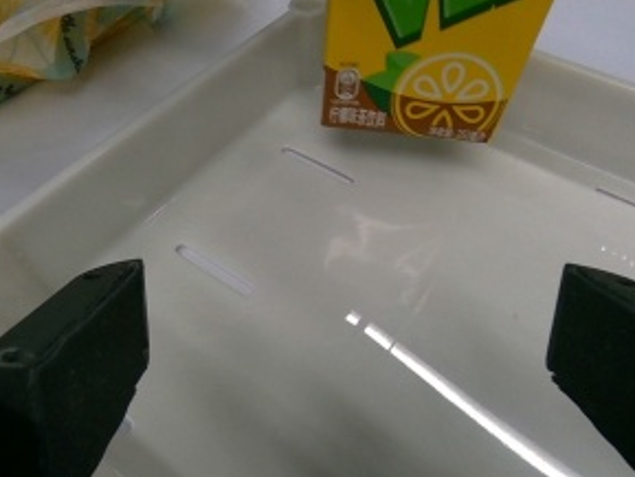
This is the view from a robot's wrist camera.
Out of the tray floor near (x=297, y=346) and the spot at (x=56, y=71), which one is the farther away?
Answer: For the tray floor near (x=297, y=346) versus the spot at (x=56, y=71), the deeper object is the spot at (x=56, y=71).
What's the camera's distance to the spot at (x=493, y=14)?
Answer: The camera sees the spot at (x=493, y=14) at a depth of 0.144 m.
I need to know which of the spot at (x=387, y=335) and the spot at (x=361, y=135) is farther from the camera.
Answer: Of the spot at (x=387, y=335) and the spot at (x=361, y=135), the camera is farther from the spot at (x=361, y=135).
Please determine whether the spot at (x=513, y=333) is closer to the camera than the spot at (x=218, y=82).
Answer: yes
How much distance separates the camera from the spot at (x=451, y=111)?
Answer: The photo places the spot at (x=451, y=111) at a depth of 0.170 m.
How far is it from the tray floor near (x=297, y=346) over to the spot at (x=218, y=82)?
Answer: The real-world distance between the tray floor near (x=297, y=346) and the spot at (x=218, y=82) is approximately 0.104 m.
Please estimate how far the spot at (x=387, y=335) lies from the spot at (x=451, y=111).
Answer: The 3D distance between the spot at (x=387, y=335) and the spot at (x=451, y=111) comes to 0.081 m.
